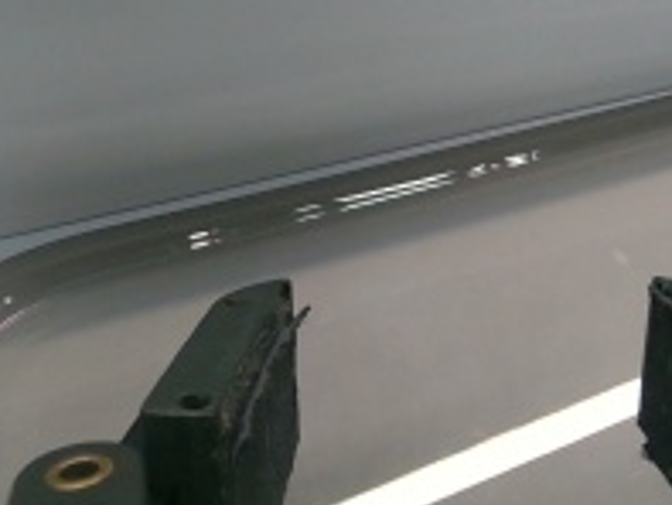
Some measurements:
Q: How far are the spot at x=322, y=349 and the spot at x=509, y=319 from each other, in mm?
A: 39 mm
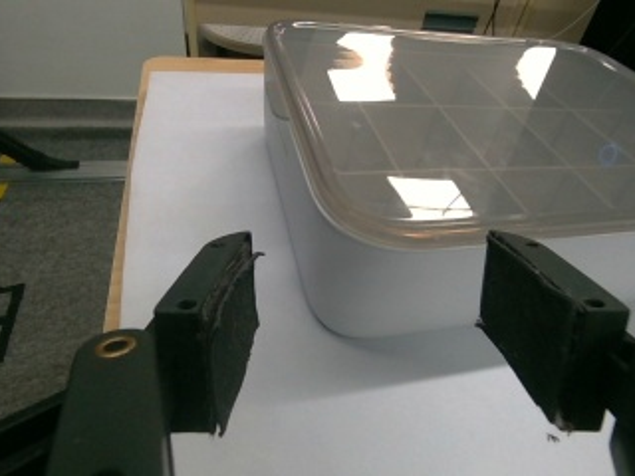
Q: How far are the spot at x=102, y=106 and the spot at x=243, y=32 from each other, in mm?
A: 723 mm
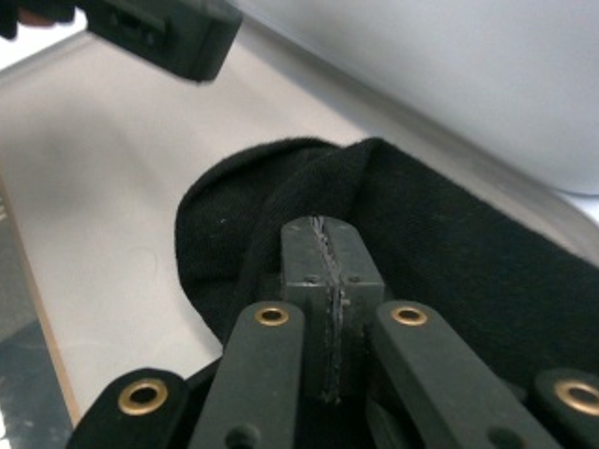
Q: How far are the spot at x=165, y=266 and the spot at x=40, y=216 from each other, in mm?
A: 72 mm
